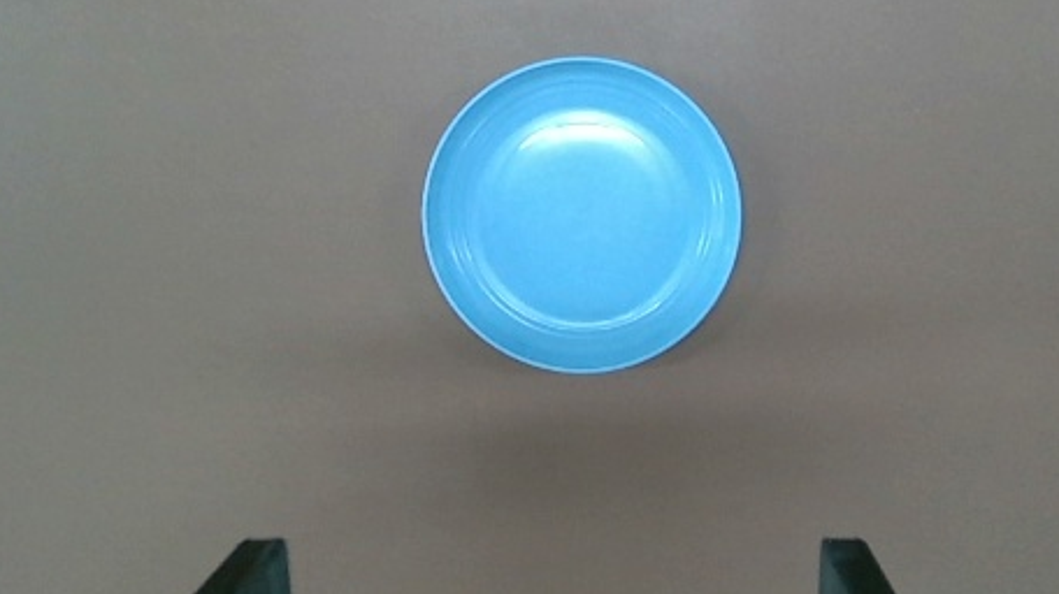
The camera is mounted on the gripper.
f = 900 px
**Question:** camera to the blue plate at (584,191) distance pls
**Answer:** Roughly 57.3 centimetres

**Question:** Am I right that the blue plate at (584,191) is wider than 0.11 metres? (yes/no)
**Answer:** Yes

